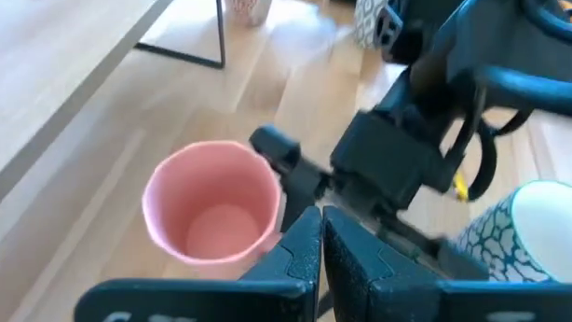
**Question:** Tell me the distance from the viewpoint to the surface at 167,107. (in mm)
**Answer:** 360

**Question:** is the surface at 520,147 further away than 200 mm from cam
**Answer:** Yes.

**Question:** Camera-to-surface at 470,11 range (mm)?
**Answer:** 146

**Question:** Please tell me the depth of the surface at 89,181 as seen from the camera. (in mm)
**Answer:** 300

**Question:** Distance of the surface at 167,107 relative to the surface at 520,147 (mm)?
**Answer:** 449

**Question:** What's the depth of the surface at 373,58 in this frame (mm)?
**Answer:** 451

